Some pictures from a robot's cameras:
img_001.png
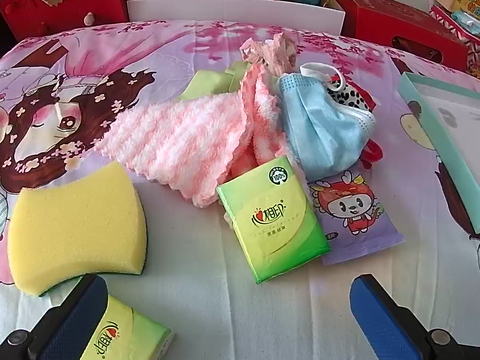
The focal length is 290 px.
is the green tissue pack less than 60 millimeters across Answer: yes
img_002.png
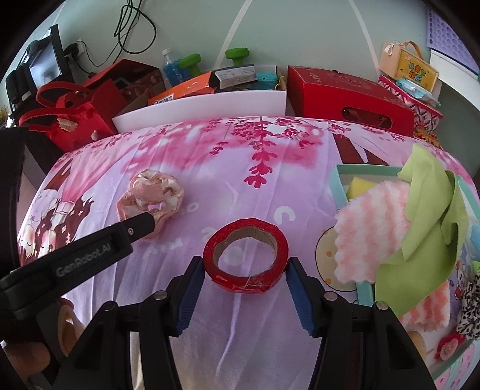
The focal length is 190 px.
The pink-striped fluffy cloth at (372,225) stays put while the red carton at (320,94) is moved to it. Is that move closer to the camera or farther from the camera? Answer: closer
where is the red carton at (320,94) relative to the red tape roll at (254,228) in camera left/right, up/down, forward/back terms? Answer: 157 millimeters to the right; 262 millimeters up; 179 millimeters forward
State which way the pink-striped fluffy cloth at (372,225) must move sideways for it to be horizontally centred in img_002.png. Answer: left
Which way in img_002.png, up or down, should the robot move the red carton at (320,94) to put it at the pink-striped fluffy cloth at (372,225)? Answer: down
